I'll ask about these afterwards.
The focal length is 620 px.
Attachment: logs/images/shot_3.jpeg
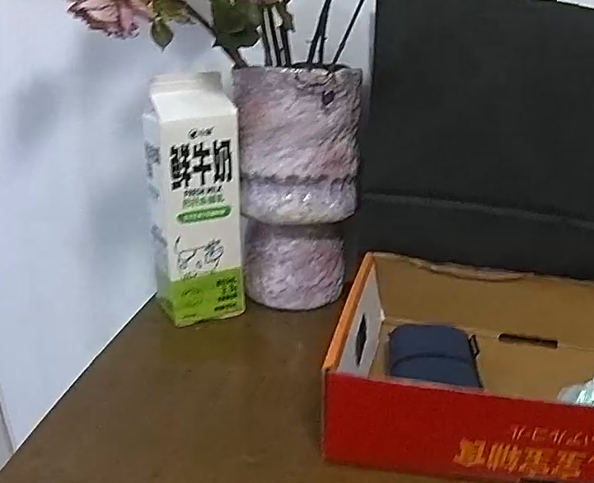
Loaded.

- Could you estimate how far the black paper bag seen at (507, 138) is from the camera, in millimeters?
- 524 millimetres
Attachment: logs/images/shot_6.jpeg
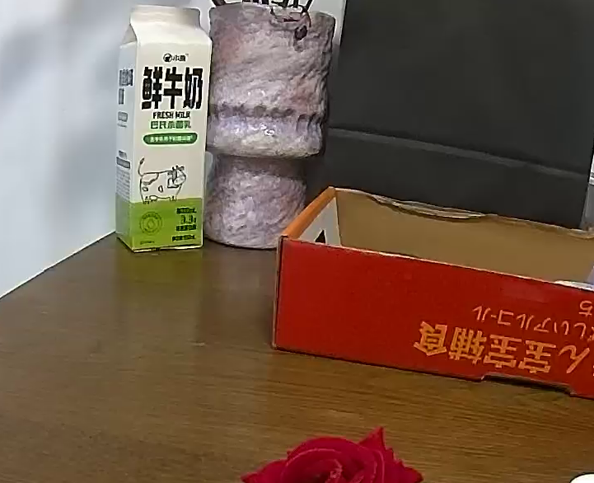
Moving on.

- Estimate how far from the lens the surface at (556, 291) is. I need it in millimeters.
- 328 millimetres
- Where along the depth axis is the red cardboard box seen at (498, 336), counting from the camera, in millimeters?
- 342 millimetres
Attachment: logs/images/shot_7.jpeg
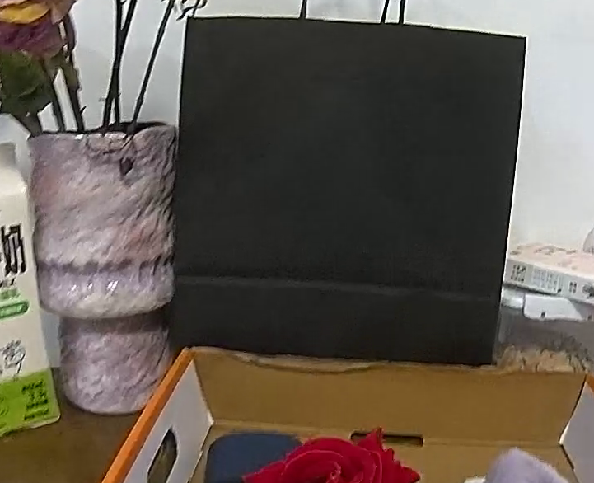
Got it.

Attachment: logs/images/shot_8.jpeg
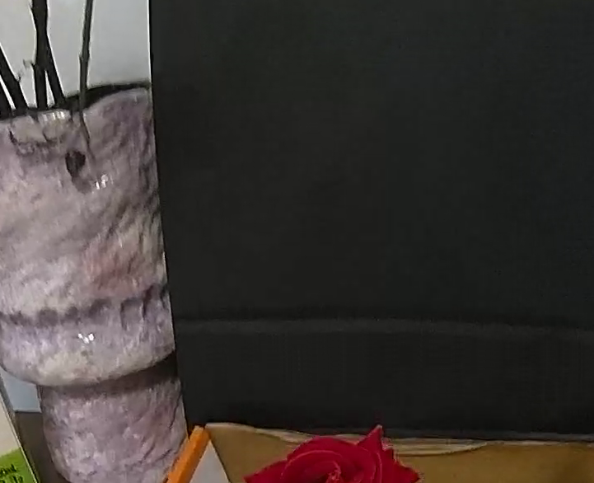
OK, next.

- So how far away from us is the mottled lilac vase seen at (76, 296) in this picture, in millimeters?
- 293 millimetres
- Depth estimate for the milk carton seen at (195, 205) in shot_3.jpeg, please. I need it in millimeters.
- 547 millimetres
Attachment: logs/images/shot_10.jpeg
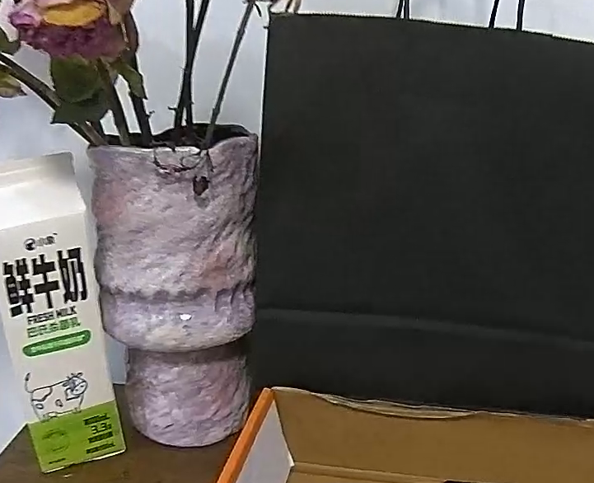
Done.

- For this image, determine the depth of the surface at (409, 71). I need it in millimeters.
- 368 millimetres
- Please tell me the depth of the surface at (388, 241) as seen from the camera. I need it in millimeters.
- 396 millimetres
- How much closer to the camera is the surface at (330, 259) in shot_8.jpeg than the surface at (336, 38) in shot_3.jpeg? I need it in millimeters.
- 355 millimetres
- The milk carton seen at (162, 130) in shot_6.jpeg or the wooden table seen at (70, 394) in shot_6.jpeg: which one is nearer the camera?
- the wooden table
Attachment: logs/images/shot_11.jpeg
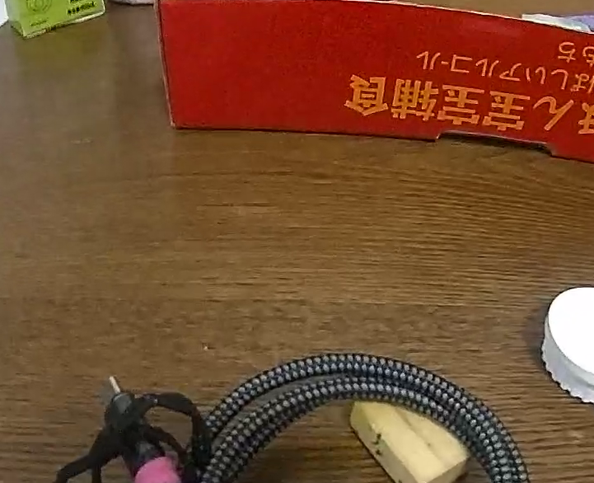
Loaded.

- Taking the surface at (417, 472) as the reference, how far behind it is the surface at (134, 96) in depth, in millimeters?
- 195 millimetres
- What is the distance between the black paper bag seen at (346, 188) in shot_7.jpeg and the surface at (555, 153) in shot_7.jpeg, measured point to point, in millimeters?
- 230 millimetres
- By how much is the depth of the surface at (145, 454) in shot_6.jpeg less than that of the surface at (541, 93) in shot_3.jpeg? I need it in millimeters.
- 251 millimetres
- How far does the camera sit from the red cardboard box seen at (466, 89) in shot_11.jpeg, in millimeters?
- 270 millimetres
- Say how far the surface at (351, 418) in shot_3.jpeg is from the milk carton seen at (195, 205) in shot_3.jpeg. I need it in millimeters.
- 262 millimetres
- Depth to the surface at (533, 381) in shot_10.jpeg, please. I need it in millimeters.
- 397 millimetres
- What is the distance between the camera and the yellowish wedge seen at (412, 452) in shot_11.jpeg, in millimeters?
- 147 millimetres
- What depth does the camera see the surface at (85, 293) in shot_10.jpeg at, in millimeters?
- 411 millimetres
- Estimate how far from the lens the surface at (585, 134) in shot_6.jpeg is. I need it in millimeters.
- 526 millimetres
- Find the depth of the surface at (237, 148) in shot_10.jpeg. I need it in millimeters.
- 412 millimetres
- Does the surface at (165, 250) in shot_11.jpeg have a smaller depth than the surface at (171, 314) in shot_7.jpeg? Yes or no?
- yes
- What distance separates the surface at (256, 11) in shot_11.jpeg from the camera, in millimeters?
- 256 millimetres
